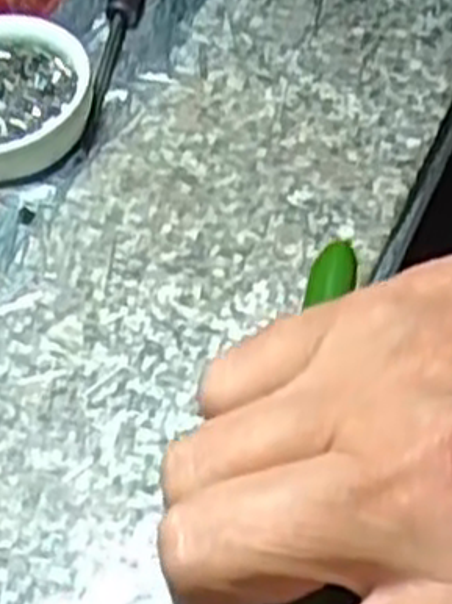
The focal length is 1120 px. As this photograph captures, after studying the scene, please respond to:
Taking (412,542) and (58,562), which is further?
(58,562)

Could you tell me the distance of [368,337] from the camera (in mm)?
206

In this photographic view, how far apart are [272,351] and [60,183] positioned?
0.821 ft

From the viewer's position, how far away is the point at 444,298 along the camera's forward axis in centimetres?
20.7

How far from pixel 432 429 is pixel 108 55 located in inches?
13.18

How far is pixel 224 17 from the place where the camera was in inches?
19.48

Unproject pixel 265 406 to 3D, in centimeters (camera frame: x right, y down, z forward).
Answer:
(0.7, 1.9, 20.4)

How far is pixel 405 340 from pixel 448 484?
3.1 centimetres

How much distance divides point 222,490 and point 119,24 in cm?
34.0

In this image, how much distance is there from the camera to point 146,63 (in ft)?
1.59

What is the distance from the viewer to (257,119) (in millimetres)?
459

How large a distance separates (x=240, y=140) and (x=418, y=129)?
2.78 inches

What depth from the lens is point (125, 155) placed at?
1.486 feet

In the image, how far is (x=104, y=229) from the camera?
43.2 centimetres

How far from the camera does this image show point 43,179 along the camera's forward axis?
446 millimetres

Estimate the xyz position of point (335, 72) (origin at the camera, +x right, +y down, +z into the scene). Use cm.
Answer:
(4.5, -9.4, 46.8)

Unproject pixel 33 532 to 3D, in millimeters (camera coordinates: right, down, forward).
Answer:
(-61, 73, 355)

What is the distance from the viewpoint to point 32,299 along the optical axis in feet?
1.35

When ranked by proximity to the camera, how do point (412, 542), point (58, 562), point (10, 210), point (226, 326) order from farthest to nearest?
point (10, 210), point (226, 326), point (58, 562), point (412, 542)

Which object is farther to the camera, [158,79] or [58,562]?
[158,79]

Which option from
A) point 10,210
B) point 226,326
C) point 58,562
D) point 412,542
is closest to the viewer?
point 412,542

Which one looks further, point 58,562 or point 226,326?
point 226,326

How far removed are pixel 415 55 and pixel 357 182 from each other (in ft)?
0.24
